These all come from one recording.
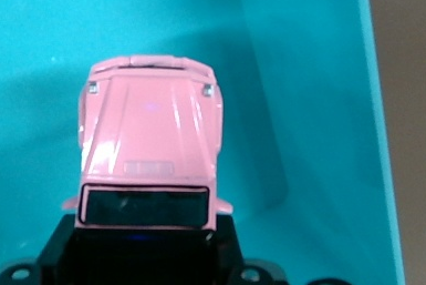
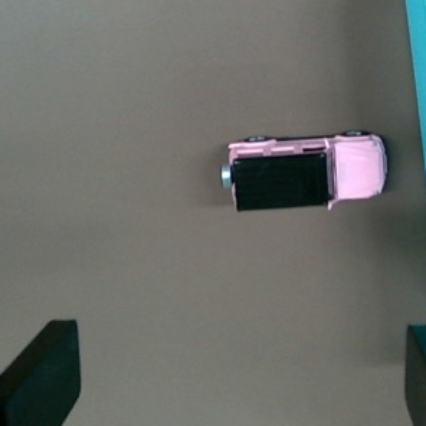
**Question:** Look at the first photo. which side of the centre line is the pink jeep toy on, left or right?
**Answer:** left

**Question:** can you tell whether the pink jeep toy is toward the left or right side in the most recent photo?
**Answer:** right

